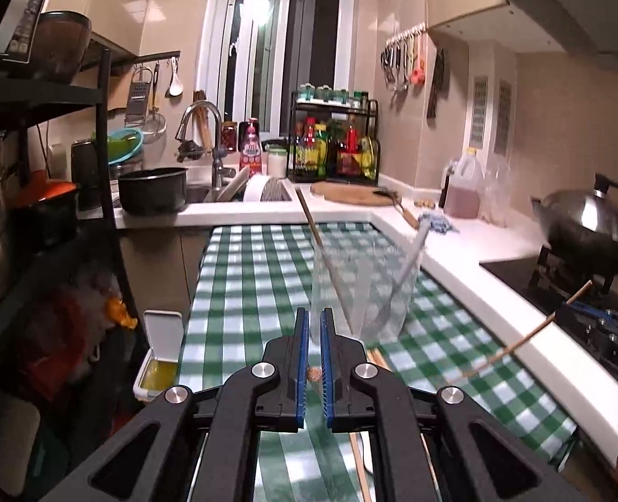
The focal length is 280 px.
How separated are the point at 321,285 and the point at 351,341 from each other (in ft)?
0.808

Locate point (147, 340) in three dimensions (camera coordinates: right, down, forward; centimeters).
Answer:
(-58.6, 32.6, 85.4)

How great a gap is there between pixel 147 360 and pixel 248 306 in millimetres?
658

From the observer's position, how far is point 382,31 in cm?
103.1

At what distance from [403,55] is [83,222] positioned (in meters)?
1.302

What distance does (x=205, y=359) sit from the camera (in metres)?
0.339

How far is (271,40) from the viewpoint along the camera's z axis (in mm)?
1110

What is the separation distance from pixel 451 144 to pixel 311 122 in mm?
601

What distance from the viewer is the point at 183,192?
72.7cm

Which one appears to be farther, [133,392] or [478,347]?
[133,392]

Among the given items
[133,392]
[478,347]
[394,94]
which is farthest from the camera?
[394,94]

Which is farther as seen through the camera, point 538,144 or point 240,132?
point 240,132

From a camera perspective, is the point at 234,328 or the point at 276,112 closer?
the point at 234,328

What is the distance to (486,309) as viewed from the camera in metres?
0.398

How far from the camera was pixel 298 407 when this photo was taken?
65 millimetres

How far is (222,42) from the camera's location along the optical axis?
1088 mm

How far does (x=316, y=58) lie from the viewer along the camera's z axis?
118.6 centimetres

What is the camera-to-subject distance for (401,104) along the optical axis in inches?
39.22

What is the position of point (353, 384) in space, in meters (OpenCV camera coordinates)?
(0.013, 0.039, 0.073)

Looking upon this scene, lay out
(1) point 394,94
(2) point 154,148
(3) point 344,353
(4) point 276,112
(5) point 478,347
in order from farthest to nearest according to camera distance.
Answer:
(4) point 276,112 > (2) point 154,148 > (1) point 394,94 > (5) point 478,347 > (3) point 344,353

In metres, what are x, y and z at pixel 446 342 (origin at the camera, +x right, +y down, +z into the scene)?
(0.218, 0.147, 0.388)

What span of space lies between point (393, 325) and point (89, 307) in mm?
844

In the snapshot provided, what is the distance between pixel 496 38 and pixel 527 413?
3.690ft
